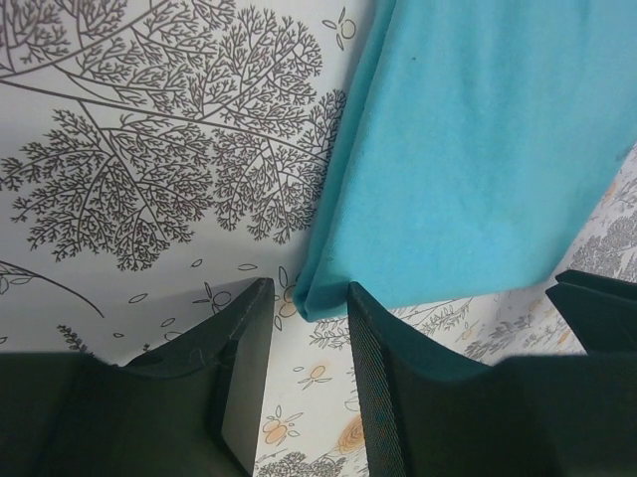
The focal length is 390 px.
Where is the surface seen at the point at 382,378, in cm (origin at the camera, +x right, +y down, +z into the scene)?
(1.2, 2.3, 6.6)

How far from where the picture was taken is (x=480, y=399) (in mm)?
37

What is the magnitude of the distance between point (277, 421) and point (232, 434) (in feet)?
0.449

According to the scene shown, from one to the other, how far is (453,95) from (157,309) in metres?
0.131

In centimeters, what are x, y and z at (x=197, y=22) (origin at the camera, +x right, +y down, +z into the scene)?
(-2.9, -5.6, 9.8)

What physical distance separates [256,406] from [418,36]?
0.123m

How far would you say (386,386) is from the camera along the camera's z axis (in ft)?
0.208

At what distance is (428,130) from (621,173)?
240 millimetres

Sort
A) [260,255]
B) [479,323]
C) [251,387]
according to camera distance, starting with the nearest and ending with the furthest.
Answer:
[251,387] < [260,255] < [479,323]

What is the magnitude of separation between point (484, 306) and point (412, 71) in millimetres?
192

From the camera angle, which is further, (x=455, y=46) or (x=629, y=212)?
(x=629, y=212)

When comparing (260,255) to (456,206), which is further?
(456,206)

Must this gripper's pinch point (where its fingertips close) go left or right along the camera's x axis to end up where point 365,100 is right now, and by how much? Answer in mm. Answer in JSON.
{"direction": "right", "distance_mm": 20}

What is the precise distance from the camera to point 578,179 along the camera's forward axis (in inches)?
8.98

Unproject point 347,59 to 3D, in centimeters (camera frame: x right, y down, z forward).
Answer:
(1.2, -5.9, 12.5)

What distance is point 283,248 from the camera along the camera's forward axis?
5.80 inches

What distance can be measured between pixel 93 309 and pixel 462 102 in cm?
14.8

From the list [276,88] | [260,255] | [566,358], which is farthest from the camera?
[260,255]

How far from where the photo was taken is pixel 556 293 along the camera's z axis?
249 mm

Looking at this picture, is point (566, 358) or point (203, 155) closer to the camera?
point (566, 358)

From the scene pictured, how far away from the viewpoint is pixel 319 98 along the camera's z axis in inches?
4.97

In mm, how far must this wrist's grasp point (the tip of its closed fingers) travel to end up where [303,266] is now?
11

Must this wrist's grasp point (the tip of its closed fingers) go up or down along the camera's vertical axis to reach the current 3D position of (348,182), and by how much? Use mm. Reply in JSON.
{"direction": "up", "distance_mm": 39}

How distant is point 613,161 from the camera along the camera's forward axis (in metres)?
0.238

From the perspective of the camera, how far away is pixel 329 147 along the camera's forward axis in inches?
5.40

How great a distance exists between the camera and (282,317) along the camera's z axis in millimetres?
164

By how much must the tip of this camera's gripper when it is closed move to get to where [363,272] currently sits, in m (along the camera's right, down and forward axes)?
(0.023, -0.005, 0.012)
